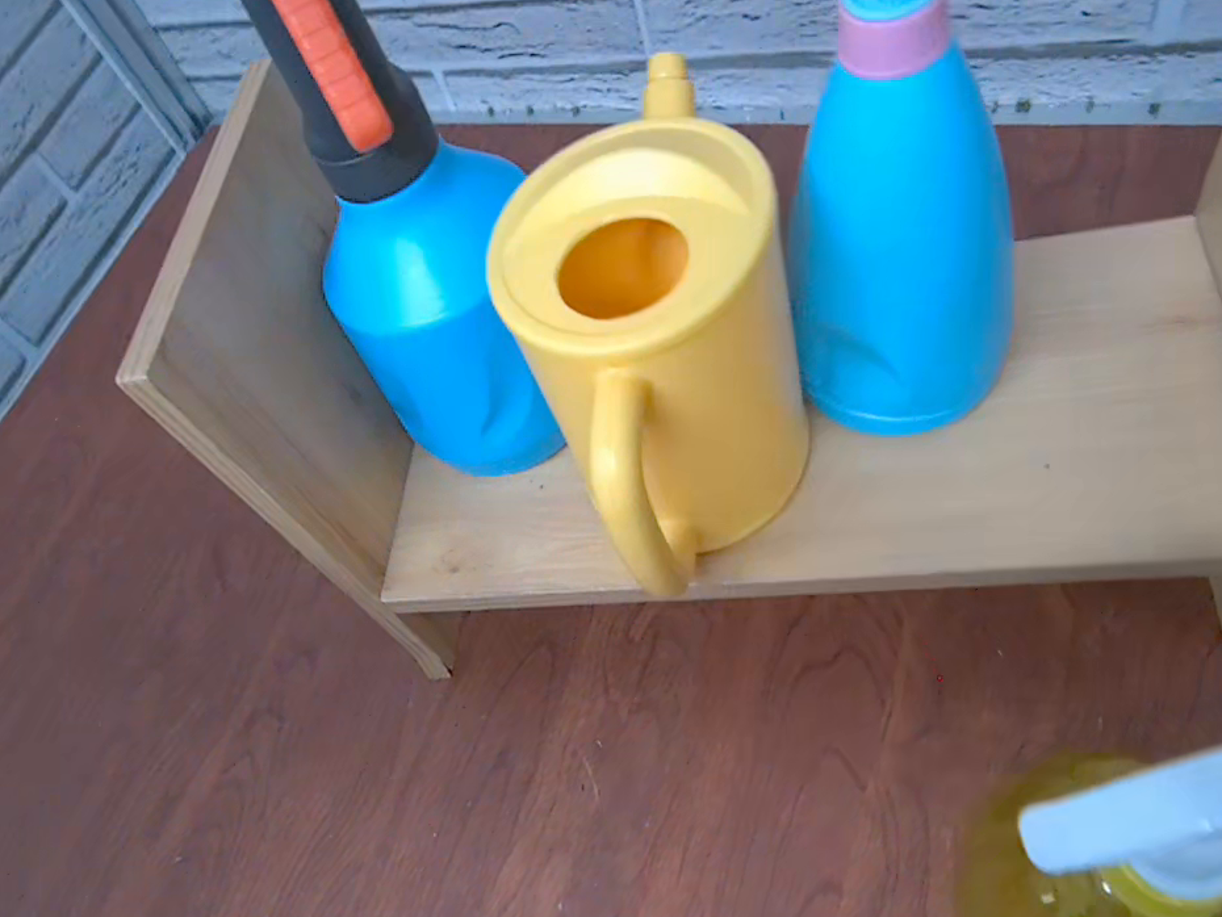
Hey, how wide's the yellow watering can at (636, 238)? Roughly is fine.
0.08 meters

Can u tell how long the yellow watering can at (636, 238) is
Roughly is fine.
0.14 meters

